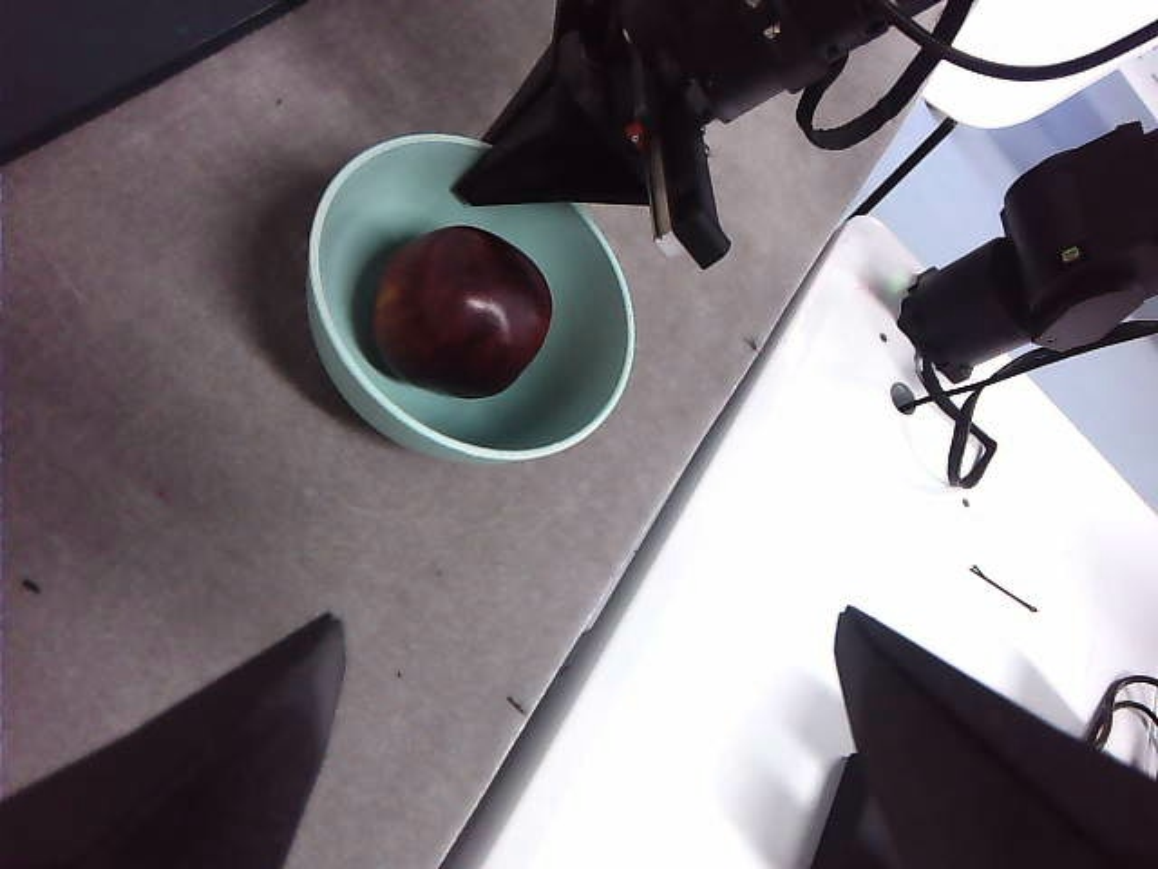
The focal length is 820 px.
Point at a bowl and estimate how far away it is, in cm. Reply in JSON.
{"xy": [391, 198], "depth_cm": 30.3}
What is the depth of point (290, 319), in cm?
30.1
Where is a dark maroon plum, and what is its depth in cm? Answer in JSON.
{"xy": [464, 299], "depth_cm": 27.2}
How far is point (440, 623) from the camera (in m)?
0.297
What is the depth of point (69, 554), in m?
0.245
